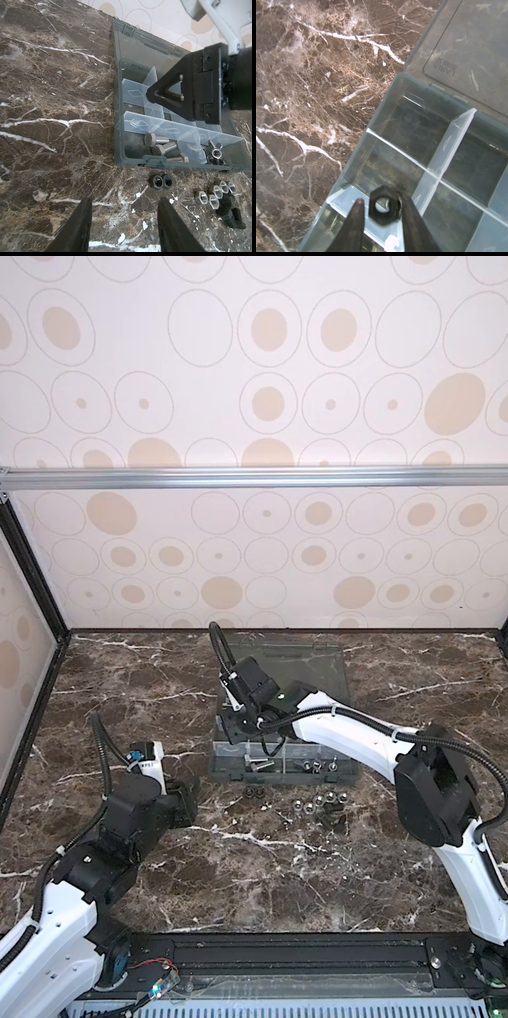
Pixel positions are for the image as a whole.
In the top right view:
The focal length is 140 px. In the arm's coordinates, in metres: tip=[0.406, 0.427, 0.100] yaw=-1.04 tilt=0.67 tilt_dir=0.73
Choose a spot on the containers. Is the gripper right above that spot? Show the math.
Containers: pixel (463, 161)
Where the gripper would land: (392, 182)
Gap right in the picture: about 0.083 m
Gap up in the picture: about 0.022 m
Picture right, in the arm's axes = (cos(yaw), sin(yaw)) = (cos(-1.04), sin(-1.04)) = (0.506, -0.862)
Picture up, in the arm's axes = (-sin(yaw), cos(yaw)) = (0.862, 0.506)
Move = gap right * picture right + gap up * picture up = 0.083 * (0.506, -0.862) + 0.022 * (0.862, 0.506) = (0.061, -0.060) m
Goal = tip + move = (0.406, 0.427) + (0.061, -0.060) = (0.467, 0.367) m
Distance to move = sqrt(0.061^2 + (-0.060)^2) = 0.086 m
Lined up (within 0.02 m)? 0.086 >= 0.02, so no
